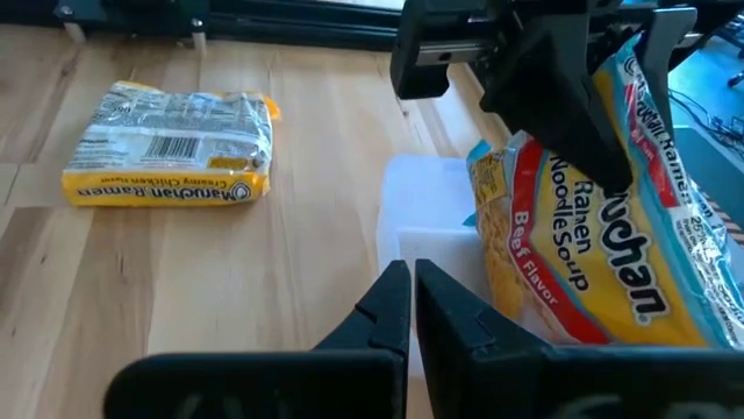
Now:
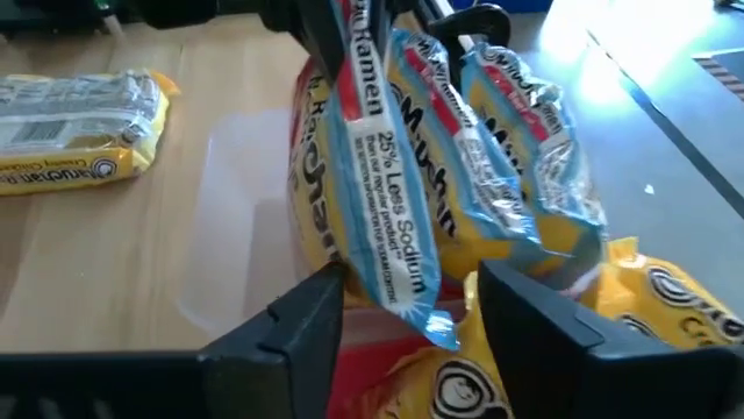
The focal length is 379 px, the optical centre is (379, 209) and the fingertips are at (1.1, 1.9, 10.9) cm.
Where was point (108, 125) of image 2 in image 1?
[240, 148]
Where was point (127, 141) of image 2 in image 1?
[255, 166]
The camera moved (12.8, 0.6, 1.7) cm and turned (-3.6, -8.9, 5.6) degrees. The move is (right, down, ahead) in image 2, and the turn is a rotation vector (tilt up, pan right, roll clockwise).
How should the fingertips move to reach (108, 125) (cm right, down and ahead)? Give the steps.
In image 1: (240, 148)
Lens distortion: small
Corrected for the turn = (240, 148) rotated by (3.6, 8.9, -5.6) degrees = (296, 137)
Disparity in x = 296 − 108 = 188 px
Pixels from centre = 296 − 379 = -83 px
Depth = (focal length × move right − pixels from centre × move ahead) / disparity = (379 × 12.8 − (-83) × 1.7) / 188 = (4851.2 − (-141.1)) / 188 = 4992.3 / 188 = 26.6 cm
Right of the camera ≈ -19.3 cm
Down from the camera ≈ -6.0 cm
From the fingertips = (right, down, depth) − fingertips = (-19.3, -6.0, 26.6) − (1.1, 1.9, 10.9) = (-20.4, -7.9, 15.7) cm
Is that point where the fingertips would close? no
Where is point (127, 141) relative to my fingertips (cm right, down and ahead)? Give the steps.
In image 1: (255, 166)
Lens distortion: small
Corrected for the turn = (255, 166) rotated by (3.6, 8.9, -5.6) degrees = (312, 153)
Disparity in x = 312 − 127 = 185 px
Pixels from centre = 312 − 379 = -67 px
Depth = (focal length × move right − pixels from centre × move ahead) / disparity = (379 × 12.8 − (-67) × 1.7) / 185 = (4851.2 − (-113.9)) / 185 = 4965.1 / 185 = 26.8 cm
Right of the camera ≈ -18.1 cm
Down from the camera ≈ -4.9 cm
From the fingertips = (right, down, depth) − fingertips = (-18.1, -4.9, 26.8) − (1.1, 1.9, 10.9) = (-19.2, -6.8, 15.9) cm
Is that point where the fingertips would close? no
